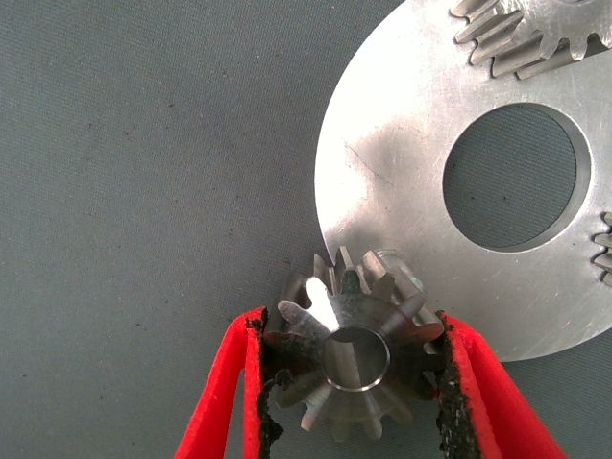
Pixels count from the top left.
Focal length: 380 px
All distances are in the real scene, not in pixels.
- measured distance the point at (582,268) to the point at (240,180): 13.3 centimeters.
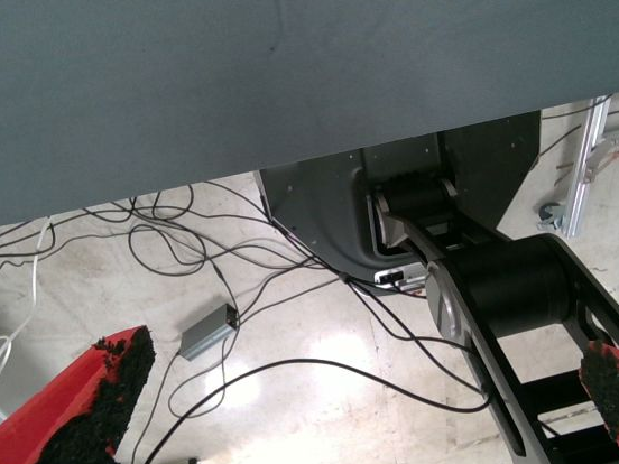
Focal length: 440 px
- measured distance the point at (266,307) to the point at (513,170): 86.7 centimeters.
